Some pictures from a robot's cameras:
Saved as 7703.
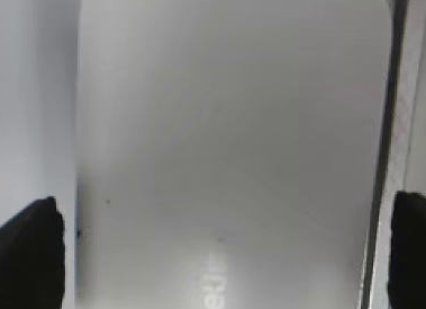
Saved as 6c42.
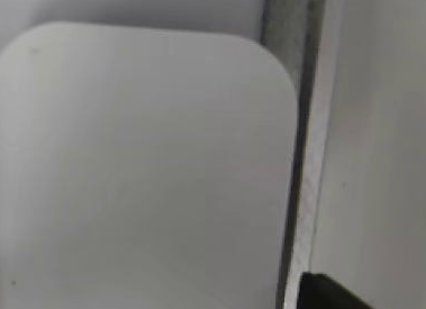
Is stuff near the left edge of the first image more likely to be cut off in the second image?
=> yes
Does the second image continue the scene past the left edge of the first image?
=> no
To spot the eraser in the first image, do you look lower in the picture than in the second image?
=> no
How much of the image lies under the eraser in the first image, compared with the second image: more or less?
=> more
